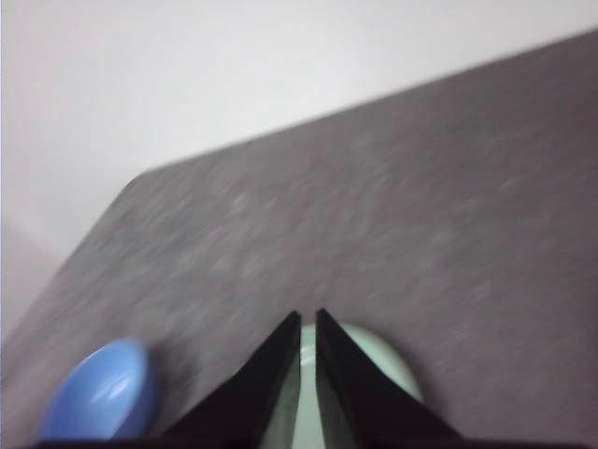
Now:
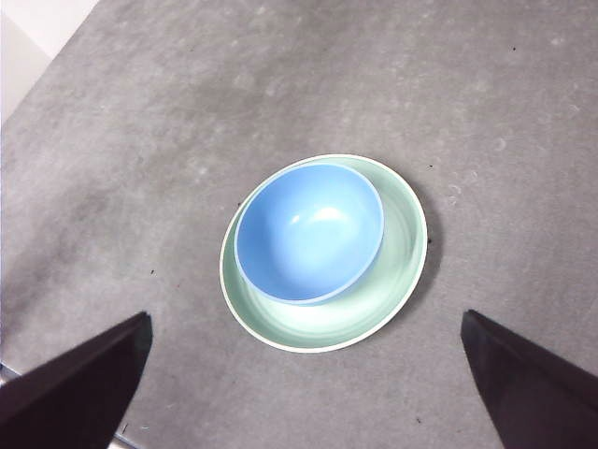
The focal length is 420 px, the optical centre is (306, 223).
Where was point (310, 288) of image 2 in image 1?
out of view
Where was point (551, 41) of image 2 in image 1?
[502, 184]
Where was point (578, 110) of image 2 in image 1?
[548, 246]
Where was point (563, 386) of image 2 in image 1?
on the gripper
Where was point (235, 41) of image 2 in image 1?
[214, 231]
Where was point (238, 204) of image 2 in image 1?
hidden
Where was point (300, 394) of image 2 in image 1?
out of view
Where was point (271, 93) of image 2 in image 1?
[245, 274]
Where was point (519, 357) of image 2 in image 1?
on the gripper
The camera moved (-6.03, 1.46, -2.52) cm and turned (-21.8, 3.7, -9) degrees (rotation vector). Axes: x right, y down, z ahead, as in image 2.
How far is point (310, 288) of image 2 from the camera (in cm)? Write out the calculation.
Match in image 1: out of view, so can't triangulate
Depth: about 38.6 cm
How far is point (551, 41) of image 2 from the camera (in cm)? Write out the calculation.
Match in image 1: (502, 184)
Lens distortion: small
Corrected for the turn = (502, 184) rotated by (21.8, -3.7, 9) degrees = (504, 46)
Shift in x = 504 - 551 = -47 px
Pixels from centre = 504 - 306 = 198 px
Depth = (focal length * move right - pixels from centre * move ahead) / shift = (420 * (-6.03) - 198 * (-2.52)) / (-47) = (-2532.6 - (-498.96)) / (-47) = -2033.64 / (-47) = 43.3 cm
